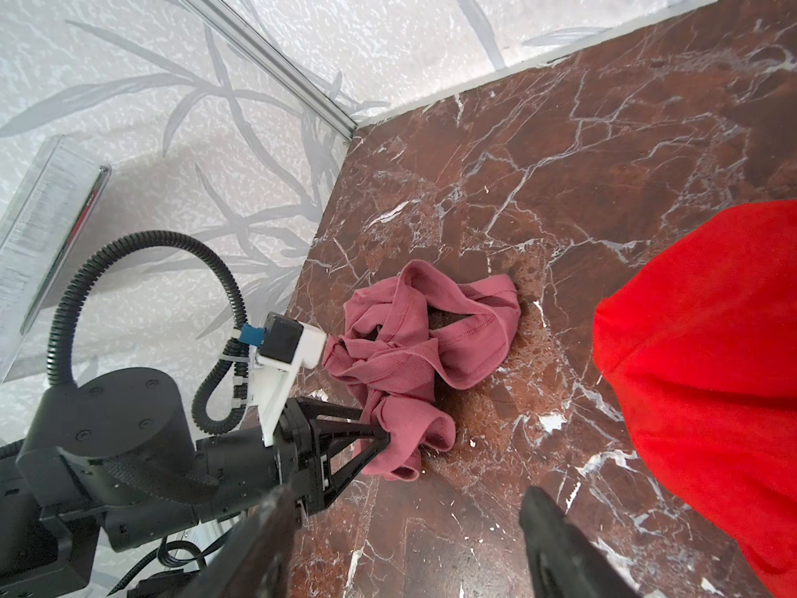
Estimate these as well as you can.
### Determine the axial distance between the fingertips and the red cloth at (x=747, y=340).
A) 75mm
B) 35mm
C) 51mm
A

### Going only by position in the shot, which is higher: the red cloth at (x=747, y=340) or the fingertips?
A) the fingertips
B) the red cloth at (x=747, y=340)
B

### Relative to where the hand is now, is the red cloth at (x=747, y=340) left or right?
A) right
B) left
A

